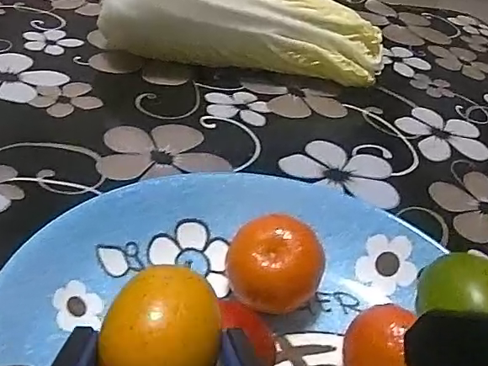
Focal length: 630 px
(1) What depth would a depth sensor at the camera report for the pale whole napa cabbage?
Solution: Looking through the camera, the pale whole napa cabbage is about 396 mm away.
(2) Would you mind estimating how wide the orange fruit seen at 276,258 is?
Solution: The real-world width of the orange fruit seen at 276,258 is close to 39 mm.
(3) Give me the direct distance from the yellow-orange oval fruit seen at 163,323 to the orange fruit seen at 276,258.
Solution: The direct distance between the yellow-orange oval fruit seen at 163,323 and the orange fruit seen at 276,258 works out to 104 mm.
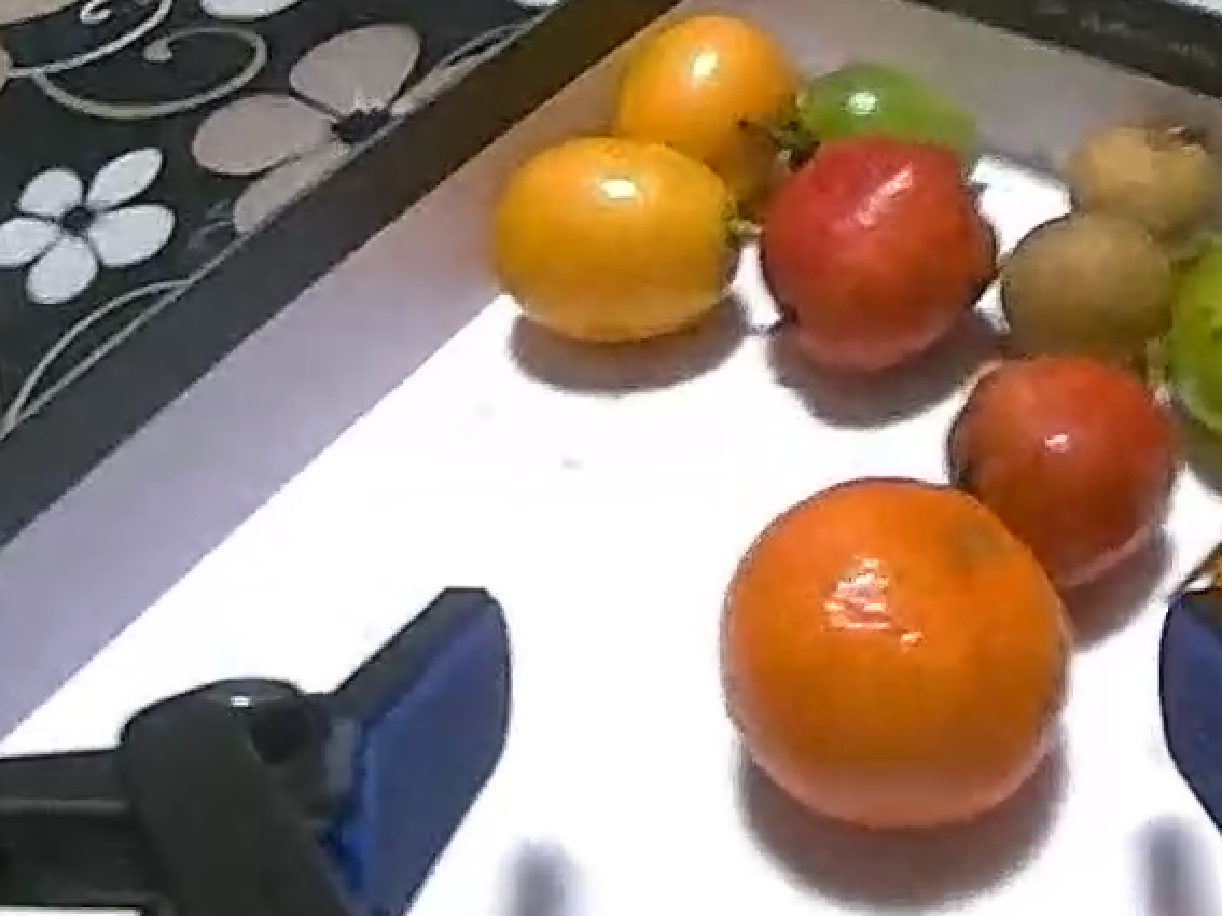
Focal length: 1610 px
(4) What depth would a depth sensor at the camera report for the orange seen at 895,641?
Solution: Looking through the camera, the orange seen at 895,641 is about 170 mm away.
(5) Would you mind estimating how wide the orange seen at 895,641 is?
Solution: The real-world width of the orange seen at 895,641 is close to 39 mm.
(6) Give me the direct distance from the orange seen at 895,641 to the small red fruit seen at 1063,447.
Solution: The direct distance between the orange seen at 895,641 and the small red fruit seen at 1063,447 works out to 40 mm.
